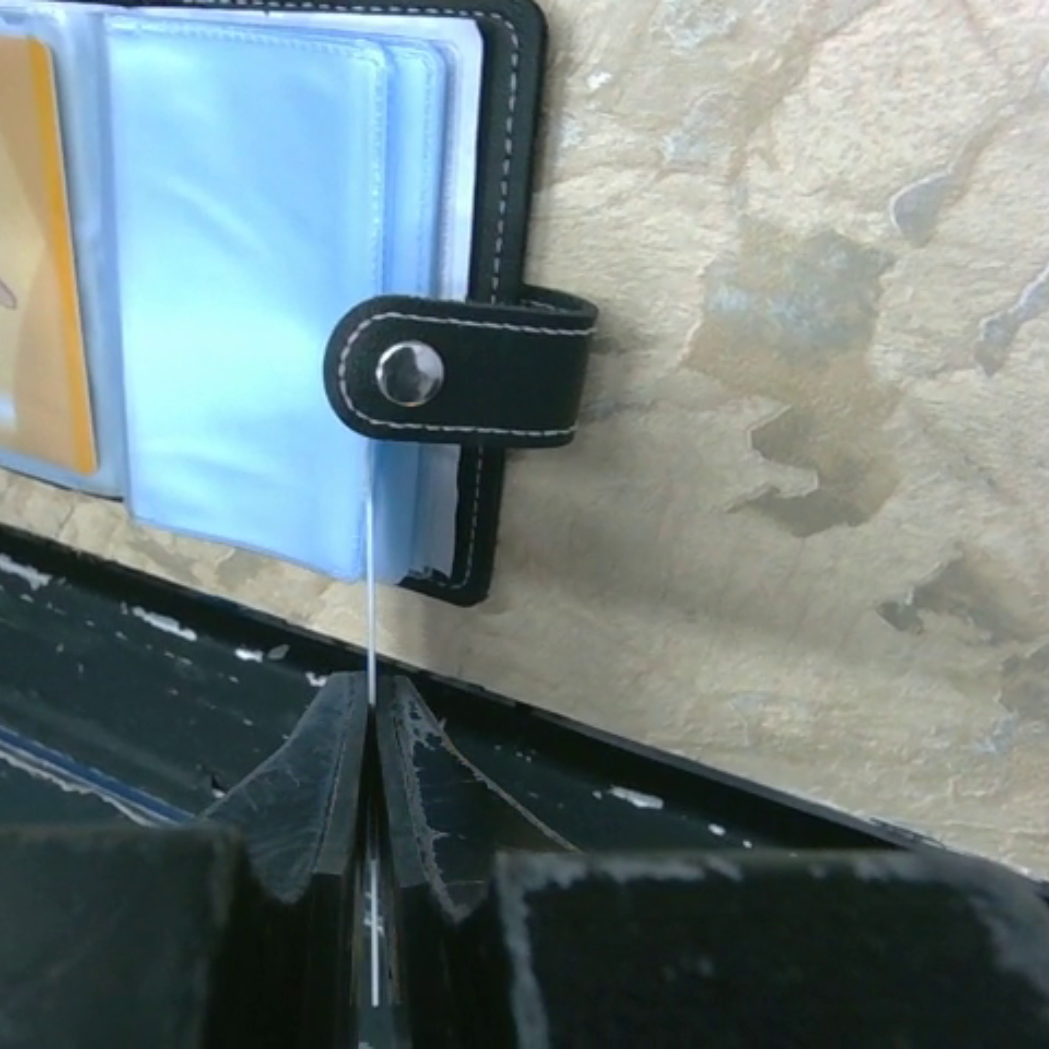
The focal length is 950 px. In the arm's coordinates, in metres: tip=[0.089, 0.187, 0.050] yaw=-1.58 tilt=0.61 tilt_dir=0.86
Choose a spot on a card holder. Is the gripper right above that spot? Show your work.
Card holder: at (243, 175)
Spot straight below the gripper: (479, 594)
Offset right in the image ≈ -0.043 m
Offset up in the image ≈ 0.074 m
Image right, in the arm's axes = (cos(yaw), sin(yaw)) = (cos(-1.58), sin(-1.58)) = (-0.009, -1.000)
Image up, in the arm's axes = (-sin(yaw), cos(yaw)) = (1.000, -0.009)
Move = offset right × image right + offset up × image up = -0.043 × (-0.009, -1.000) + 0.074 × (1.000, -0.009) = (0.074, 0.042) m
New position = tip + move = (0.089, 0.187) + (0.074, 0.042) = (0.163, 0.229) m
Length of the move = √(0.074² + 0.042²) = 0.085 m
Lined up (within 0.02 m)? 0.085 ≥ 0.02, so no
